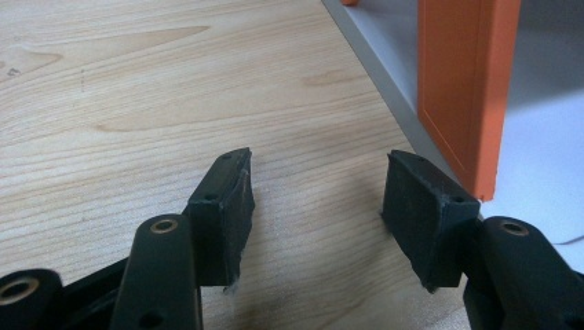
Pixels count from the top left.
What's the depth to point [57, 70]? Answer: 5.5 inches
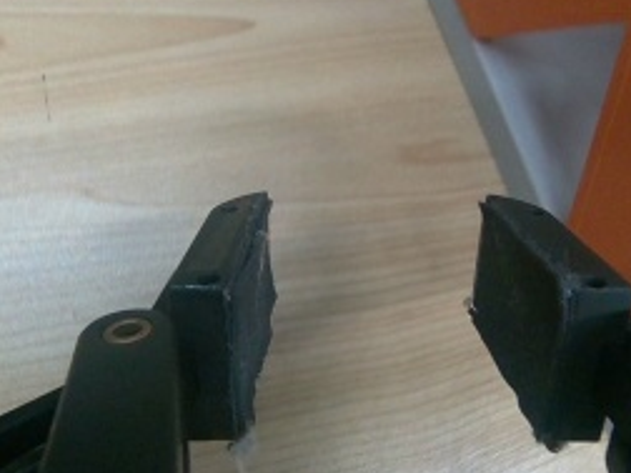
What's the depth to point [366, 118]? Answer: 6.5 inches
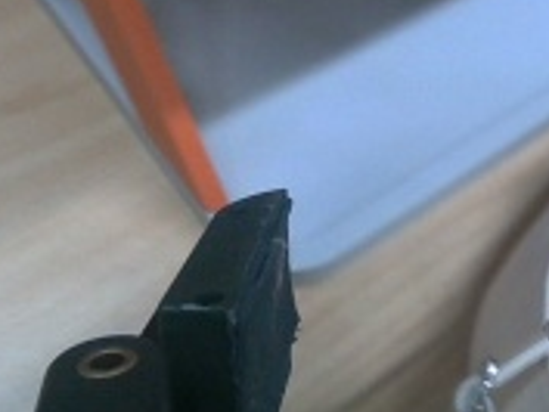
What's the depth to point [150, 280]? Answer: 7.9 inches
